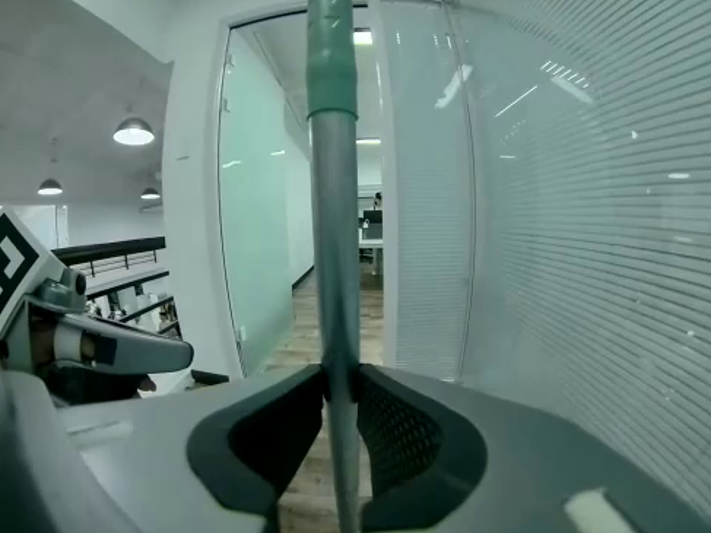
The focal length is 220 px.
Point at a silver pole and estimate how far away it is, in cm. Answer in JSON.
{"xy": [332, 127], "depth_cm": 8.6}
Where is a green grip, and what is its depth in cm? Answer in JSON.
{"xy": [332, 56], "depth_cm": 7.9}
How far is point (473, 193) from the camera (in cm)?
100.0
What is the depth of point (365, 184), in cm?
522.4
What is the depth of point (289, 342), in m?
1.831
